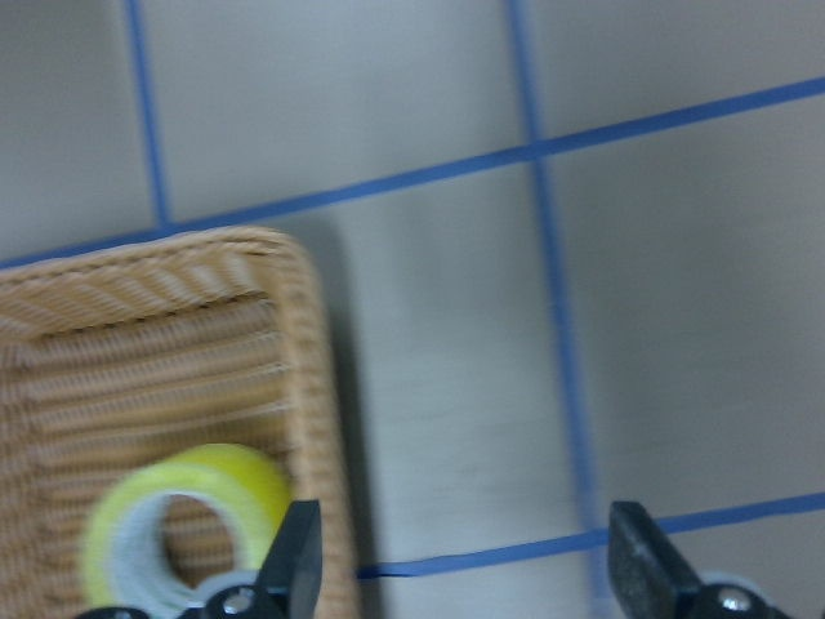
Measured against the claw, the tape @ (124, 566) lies left.
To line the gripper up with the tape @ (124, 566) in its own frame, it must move 11.6 cm down.
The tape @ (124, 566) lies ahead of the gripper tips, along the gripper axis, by 18.2 cm.
